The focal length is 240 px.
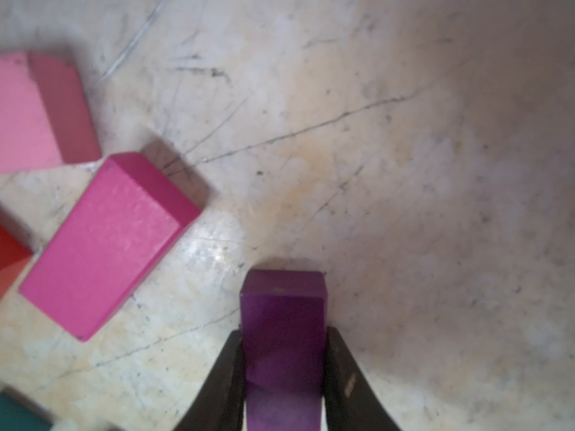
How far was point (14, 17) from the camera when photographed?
72mm

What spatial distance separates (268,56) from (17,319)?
143mm

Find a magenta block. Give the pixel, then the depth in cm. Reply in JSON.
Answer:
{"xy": [109, 242], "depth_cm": 7.6}

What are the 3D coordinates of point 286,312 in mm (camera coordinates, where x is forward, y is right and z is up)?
(80, 0, -30)

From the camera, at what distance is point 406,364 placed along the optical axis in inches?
4.04

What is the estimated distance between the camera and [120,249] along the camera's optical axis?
0.077 m

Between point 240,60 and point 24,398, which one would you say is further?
point 24,398

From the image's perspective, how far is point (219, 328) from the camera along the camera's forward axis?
10.0 cm

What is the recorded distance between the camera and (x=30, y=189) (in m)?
0.086

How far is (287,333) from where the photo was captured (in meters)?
0.082

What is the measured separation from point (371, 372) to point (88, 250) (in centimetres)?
11.6

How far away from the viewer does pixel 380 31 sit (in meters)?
0.073

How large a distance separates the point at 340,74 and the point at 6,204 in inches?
5.08

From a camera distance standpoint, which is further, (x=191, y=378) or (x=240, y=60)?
(x=191, y=378)

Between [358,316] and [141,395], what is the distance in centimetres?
10.4

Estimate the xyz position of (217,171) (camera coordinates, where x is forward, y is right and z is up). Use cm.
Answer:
(8.4, -2.5, 1.4)

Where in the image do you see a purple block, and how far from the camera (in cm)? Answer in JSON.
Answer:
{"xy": [283, 317], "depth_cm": 8.0}

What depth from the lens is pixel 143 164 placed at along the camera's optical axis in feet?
0.261
